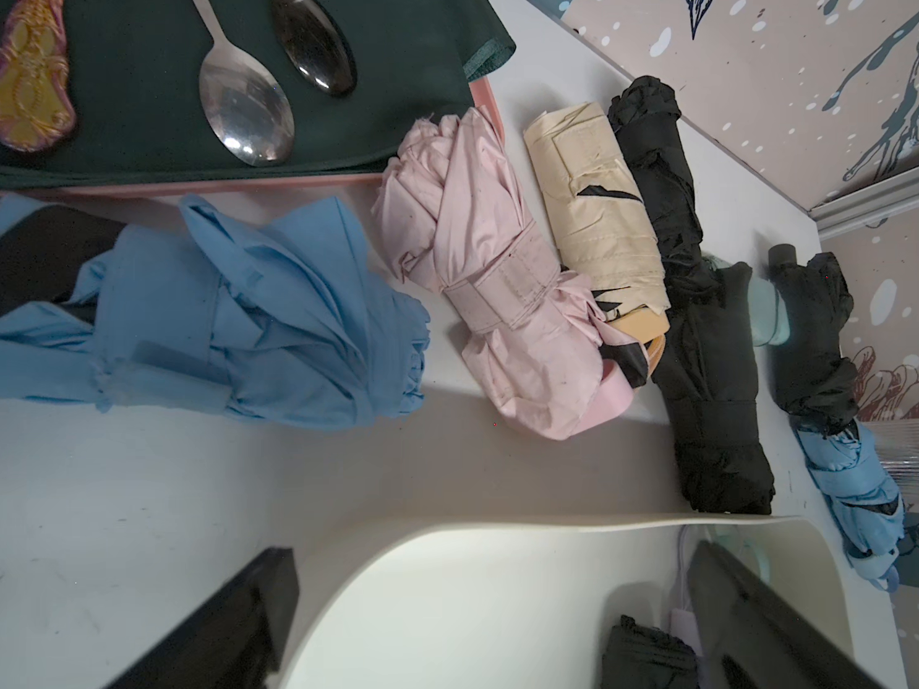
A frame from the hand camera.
[request] Suppose a robot must pull the pink tray @ x=166, y=185, not push it, so it lines up with the image centre. Which side of the pink tray @ x=166, y=185 should the gripper hold, left or right?
[reply] right
[request] Is the blue umbrella @ x=196, y=312 more or less of a hazard to an arm working on the left side of the view than to one on the right?
[reply] more
[request] In a depth map from this camera where larger values mean farther, would the pink umbrella @ x=487, y=271 have a larger value than the blue umbrella @ x=196, y=312?
[reply] yes
[request] Suppose the pink umbrella @ x=487, y=271 and the blue umbrella @ x=196, y=312 swapped spots. In the image, which side of the pink umbrella @ x=487, y=271 would the blue umbrella @ x=196, y=312 then be on: right or left?
[reply] right
[request] Would pulling the beige umbrella @ x=598, y=209 to the right bring it closer to the centre of the photo?
[reply] no
